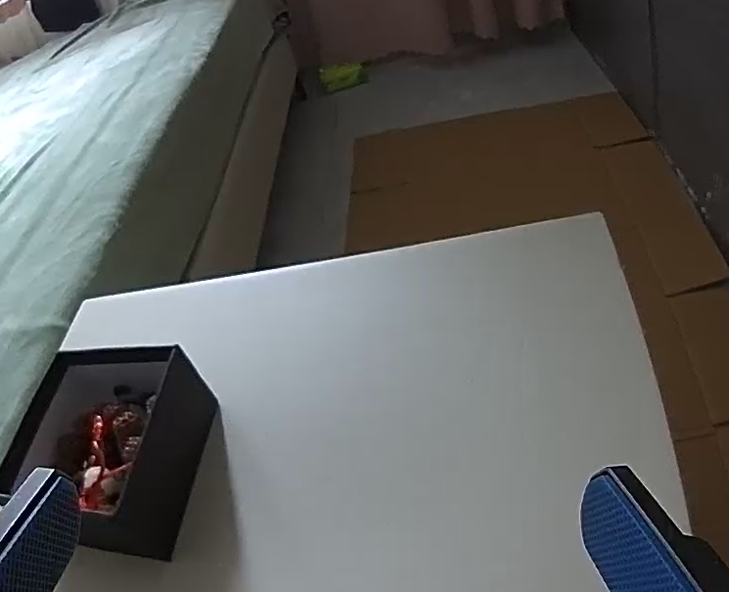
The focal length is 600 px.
(1) Tell me how far into the scene the spot at (644,196) sits, measured from the camera.
Solution: 105 cm
(2) Tell me how far into the scene the spot at (523,559) sits, measured from the camera.
Solution: 26 cm
(3) Tell me how far into the scene the spot at (358,34) sits, measured from the camera.
Solution: 162 cm
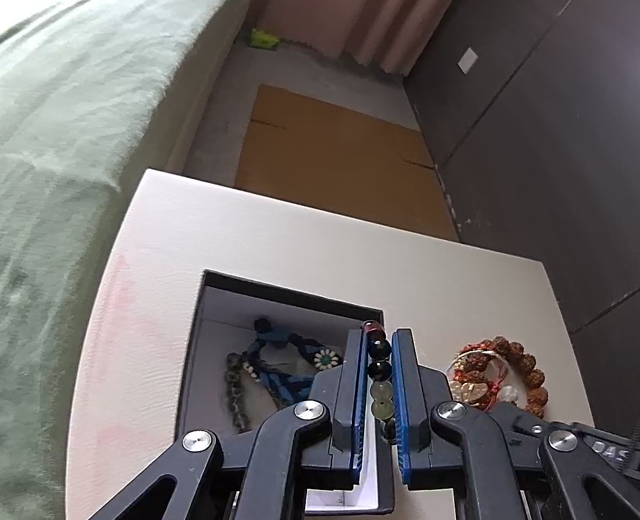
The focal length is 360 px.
(4) Tell me how far into the scene the spot at (544,343) sits, measured from the camera.
Solution: 31 cm
(5) Tell me how far into the scene the spot at (240,348) sits, measured from the camera.
Solution: 22 cm
(6) Tell me how far into the scene the spot at (602,338) sits, measured from the camera.
Solution: 55 cm
